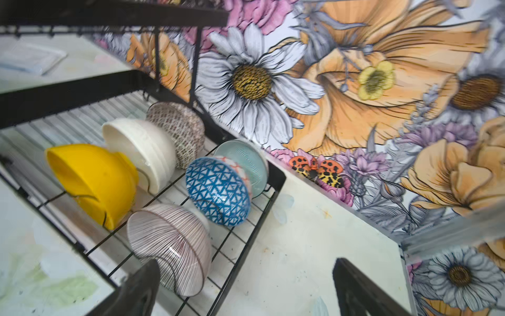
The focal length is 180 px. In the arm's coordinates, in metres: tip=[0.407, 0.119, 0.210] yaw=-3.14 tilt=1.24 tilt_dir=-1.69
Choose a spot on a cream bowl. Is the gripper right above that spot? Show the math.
Cream bowl: pixel (134, 137)
Spot straight below the gripper: (197, 314)
Offset right in the picture ≈ -0.122 m
Offset up in the picture ≈ 0.153 m
Picture right, in the arm's axes = (cos(yaw), sin(yaw)) = (cos(-3.14), sin(-3.14)) = (-1.000, -0.002)
Picture up, in the arm's axes = (-sin(yaw), cos(yaw)) = (0.002, -1.000)
Move = offset right * picture right + offset up * picture up = -0.122 * (-1.000, -0.002) + 0.153 * (0.002, -1.000) = (0.122, -0.153) m
Target = tip + move = (0.407, 0.119) + (0.122, -0.153) = (0.529, -0.034) m
Distance to move = sqrt(0.122^2 + (-0.153)^2) = 0.196 m
Lined up (within 0.02 m)? 0.196 >= 0.02, so no
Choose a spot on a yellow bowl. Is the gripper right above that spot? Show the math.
Yellow bowl: pixel (97, 174)
Spot straight below the gripper: (197, 314)
Offset right in the picture ≈ -0.137 m
Offset up in the picture ≈ 0.097 m
Picture right, in the arm's axes = (cos(yaw), sin(yaw)) = (cos(-3.14), sin(-3.14)) = (-1.000, -0.002)
Picture up, in the arm's axes = (-sin(yaw), cos(yaw)) = (0.002, -1.000)
Move = offset right * picture right + offset up * picture up = -0.137 * (-1.000, -0.002) + 0.097 * (0.002, -1.000) = (0.137, -0.097) m
Target = tip + move = (0.407, 0.119) + (0.137, -0.097) = (0.544, 0.022) m
Distance to move = sqrt(0.137^2 + (-0.097)^2) = 0.168 m
Lined up (within 0.02 m)? 0.168 >= 0.02, so no
